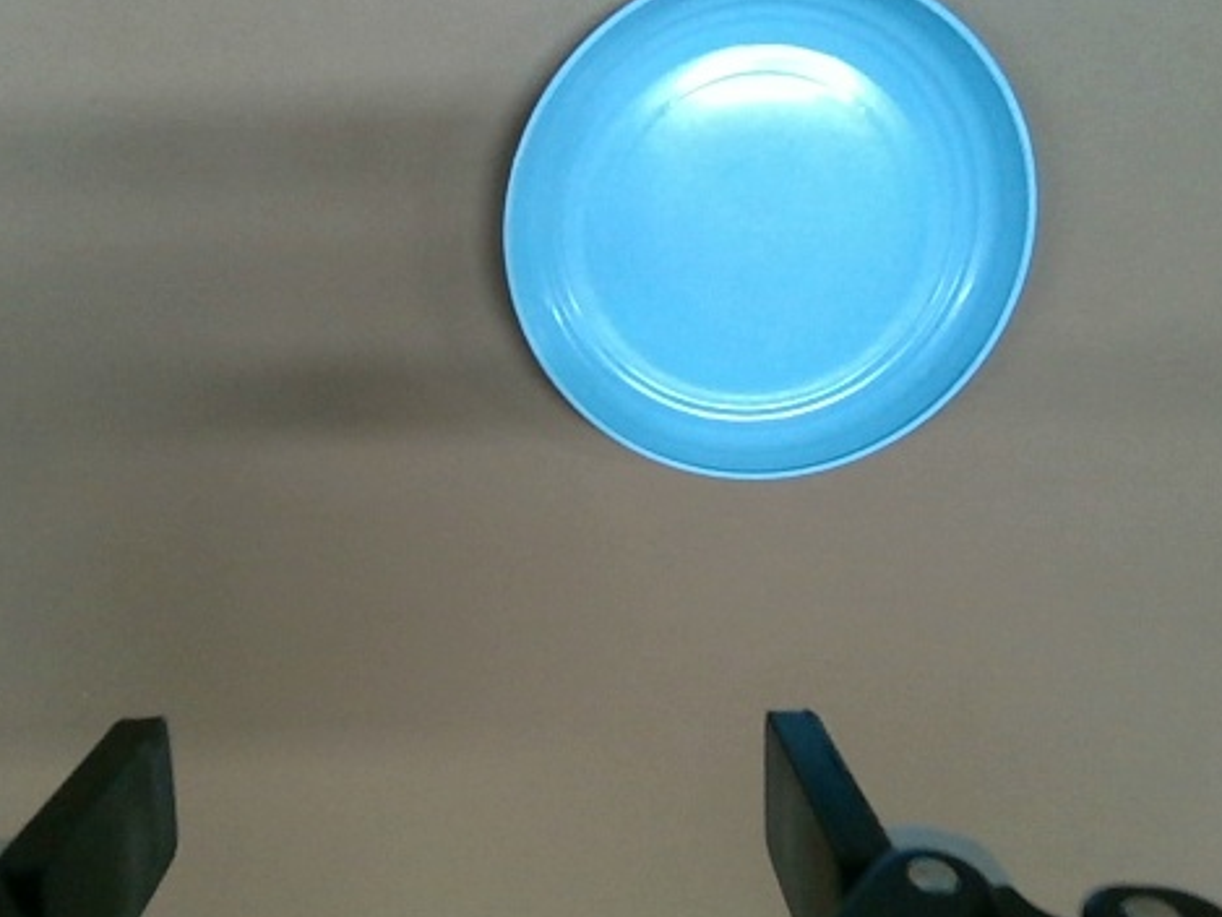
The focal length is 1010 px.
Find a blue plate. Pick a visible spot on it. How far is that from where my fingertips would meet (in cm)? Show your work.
Where the fingertips would meet: at (470, 727), depth ≈ 16.4 cm
Blue plate: at (772, 214), depth ≈ 39.4 cm
Ahead = object depth - fingertip depth = 39.4 - 16.4 = 23.0 cm
Right of the fingertips ≈ 10.3 cm
Down from the fingertips ≈ -11.7 cm
Straight-line distance = √(ahead² + right² + down²) = √(23.0² + 10.3² + (-11.7)²) = 27.8 cm
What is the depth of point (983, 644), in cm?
45.8
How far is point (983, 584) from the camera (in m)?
0.45
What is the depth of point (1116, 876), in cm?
50.0
